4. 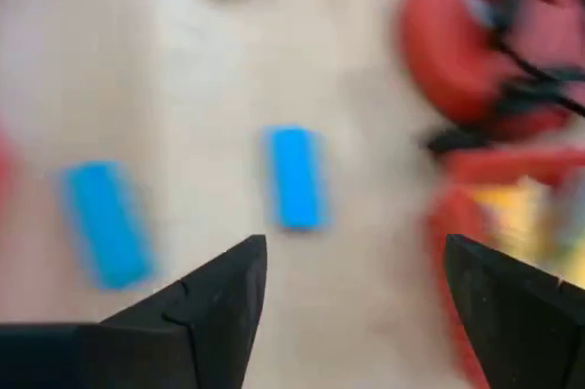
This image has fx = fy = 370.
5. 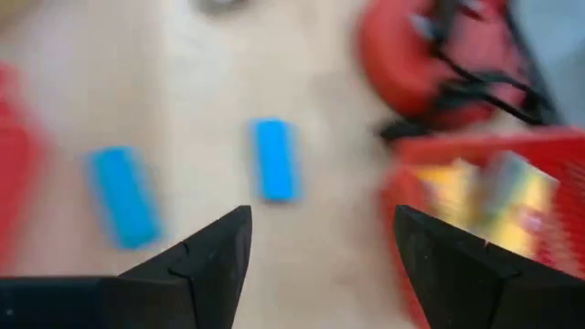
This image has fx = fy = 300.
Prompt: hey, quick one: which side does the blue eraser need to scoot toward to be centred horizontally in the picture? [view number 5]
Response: Right.

